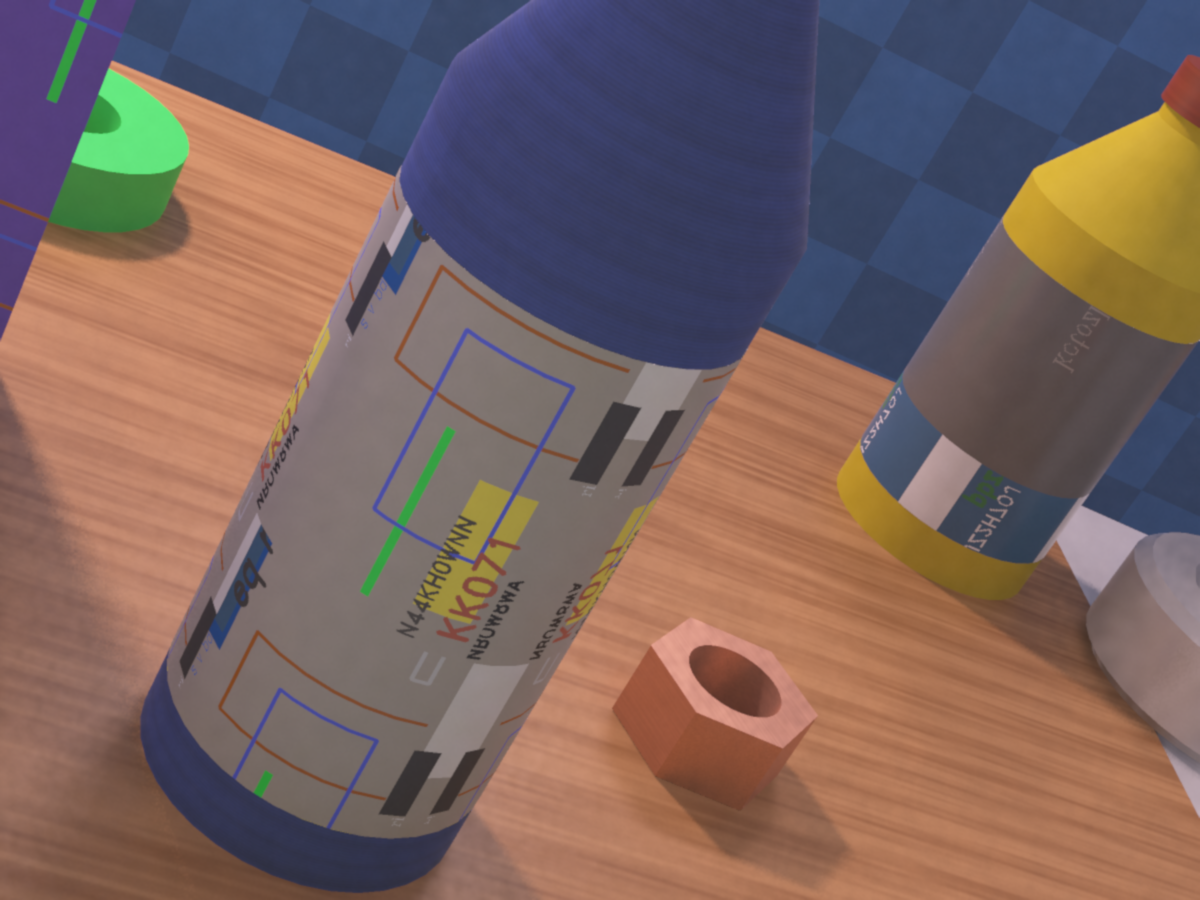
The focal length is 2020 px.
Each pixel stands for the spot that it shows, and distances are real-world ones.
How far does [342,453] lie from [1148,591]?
13.30 inches

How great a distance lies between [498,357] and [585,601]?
0.059 m

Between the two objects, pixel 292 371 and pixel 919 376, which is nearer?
pixel 292 371

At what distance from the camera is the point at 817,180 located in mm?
977

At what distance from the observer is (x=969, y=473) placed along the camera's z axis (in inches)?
23.68

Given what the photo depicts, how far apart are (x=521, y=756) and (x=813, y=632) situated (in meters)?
0.135

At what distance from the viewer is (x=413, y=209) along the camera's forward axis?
33.3cm

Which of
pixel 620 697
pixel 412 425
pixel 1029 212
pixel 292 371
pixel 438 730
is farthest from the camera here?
pixel 1029 212

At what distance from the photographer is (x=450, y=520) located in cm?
34.0

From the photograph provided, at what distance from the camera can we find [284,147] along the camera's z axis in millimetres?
655

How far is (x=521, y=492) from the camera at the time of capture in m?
0.337

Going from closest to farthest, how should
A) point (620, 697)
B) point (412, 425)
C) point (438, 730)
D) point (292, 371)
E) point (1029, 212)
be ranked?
point (412, 425), point (438, 730), point (620, 697), point (292, 371), point (1029, 212)

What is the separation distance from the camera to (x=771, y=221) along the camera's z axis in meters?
0.327

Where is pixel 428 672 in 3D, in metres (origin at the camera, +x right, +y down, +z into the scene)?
(-0.030, 0.039, 0.356)

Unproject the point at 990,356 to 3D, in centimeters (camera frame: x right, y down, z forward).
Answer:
(11.4, -2.7, 59.2)

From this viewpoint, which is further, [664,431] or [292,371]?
[292,371]

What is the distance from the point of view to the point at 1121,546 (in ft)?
2.352

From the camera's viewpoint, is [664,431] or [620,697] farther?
[620,697]

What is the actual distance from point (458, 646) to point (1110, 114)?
69.5 centimetres

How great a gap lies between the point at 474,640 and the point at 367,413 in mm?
45

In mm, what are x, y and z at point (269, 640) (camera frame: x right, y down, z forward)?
(-59, 34, 360)

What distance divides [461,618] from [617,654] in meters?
0.152

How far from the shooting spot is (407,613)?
13.74 inches
